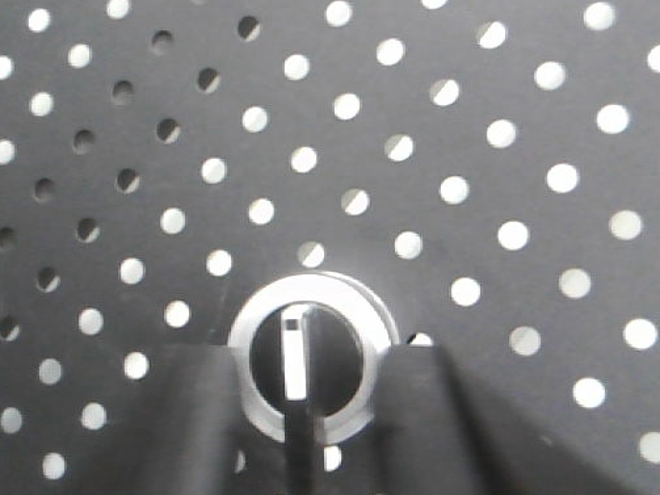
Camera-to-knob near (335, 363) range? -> 13.8cm
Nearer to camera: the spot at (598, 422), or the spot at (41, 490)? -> The spot at (598, 422)
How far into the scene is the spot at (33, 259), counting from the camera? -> 16.4cm
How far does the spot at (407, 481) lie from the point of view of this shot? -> 8.6cm
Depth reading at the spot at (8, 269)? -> 16.5cm
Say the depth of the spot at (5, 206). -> 16.6cm
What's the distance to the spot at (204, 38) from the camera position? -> 15.7cm
